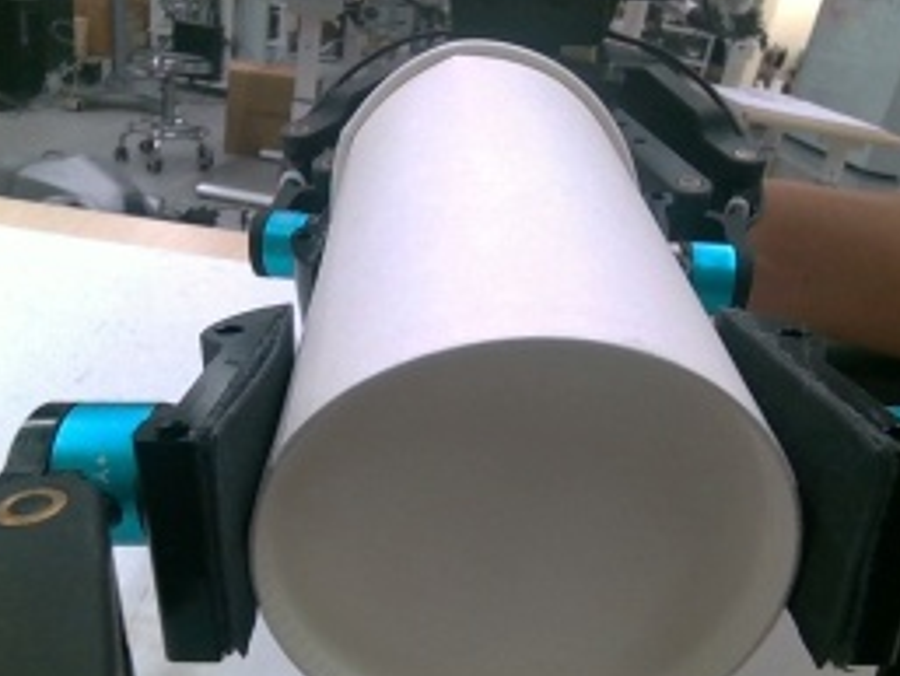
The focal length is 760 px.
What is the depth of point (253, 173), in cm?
310.6
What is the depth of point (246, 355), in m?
0.089
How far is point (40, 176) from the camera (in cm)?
182.6
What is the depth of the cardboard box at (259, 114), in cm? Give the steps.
Physical span ≈ 34.9 cm
Endpoints: (259, 64), (259, 148)
Span in the image = 148 - 64 = 84 px
Distance from the camera = focal length * physical span / span in the image = 760 * 34.9 / 84 = 315.8 cm
